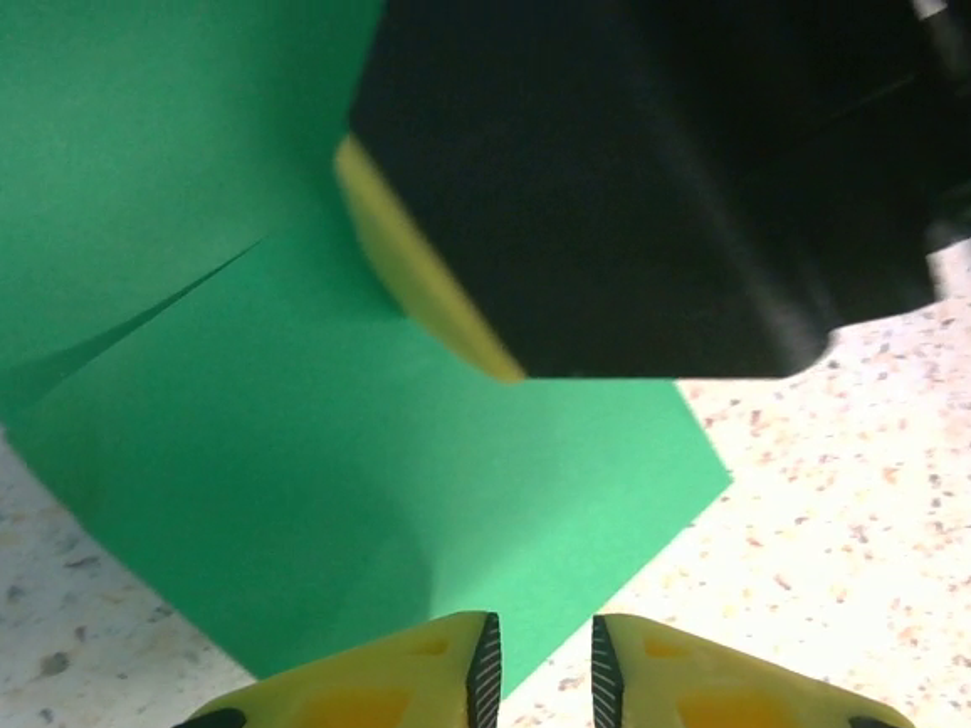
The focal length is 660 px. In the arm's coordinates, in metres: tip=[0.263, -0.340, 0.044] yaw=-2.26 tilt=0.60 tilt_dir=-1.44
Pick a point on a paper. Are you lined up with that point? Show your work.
Paper: at (338, 506)
Where the gripper would land, going straight down: (476, 579)
Offset right in the picture: about -0.025 m
Offset up in the picture: about 0.016 m
Picture right, in the arm's axes = (cos(yaw), sin(yaw)) = (cos(-2.26), sin(-2.26)) = (-0.636, -0.772)
Picture up, in the arm's axes = (-sin(yaw), cos(yaw)) = (0.772, -0.636)
Move = offset right * picture right + offset up * picture up = -0.025 * (-0.636, -0.772) + 0.016 * (0.772, -0.636) = (0.028, 0.009) m
Goal = tip + move = (0.263, -0.340) + (0.028, 0.009) = (0.291, -0.331) m
Distance to move = sqrt(0.028^2 + 0.009^2) = 0.029 m
Lined up (within 0.02 m)? 0.029 >= 0.02, so no
